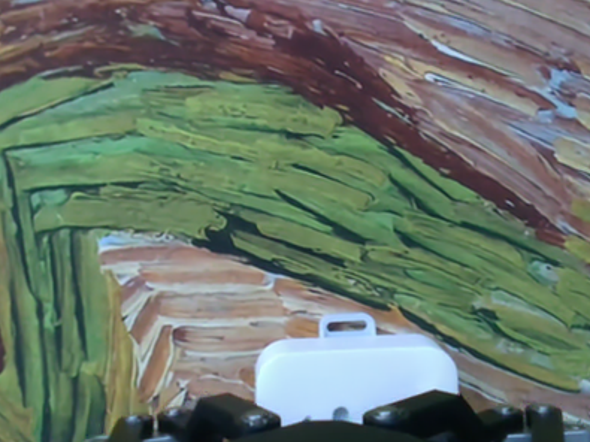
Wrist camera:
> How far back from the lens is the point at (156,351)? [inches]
10.1
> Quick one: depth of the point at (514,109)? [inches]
10.0
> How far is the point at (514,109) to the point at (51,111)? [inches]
7.0
